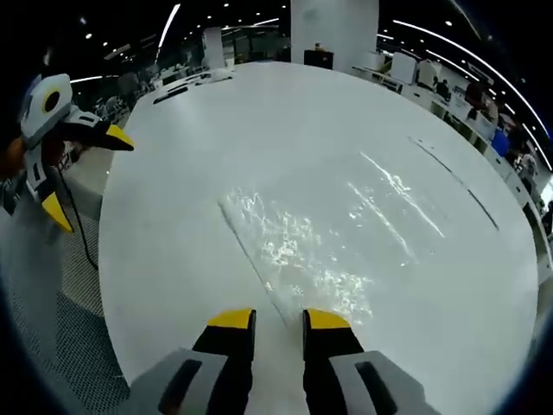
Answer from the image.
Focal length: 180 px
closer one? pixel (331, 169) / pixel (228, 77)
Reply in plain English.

The nearer to the camera, of pixel (331, 169) and pixel (228, 77), is pixel (331, 169).

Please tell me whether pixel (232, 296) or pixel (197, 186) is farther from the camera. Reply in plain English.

Depth comparison of pixel (232, 296) and pixel (197, 186): the farther is pixel (197, 186).

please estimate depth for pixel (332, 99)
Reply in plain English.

The z-distance from the camera to pixel (332, 99) is 39.2 centimeters.

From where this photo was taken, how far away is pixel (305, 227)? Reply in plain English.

From where the picture was taken, pixel (305, 227) is about 16.6 centimeters away.

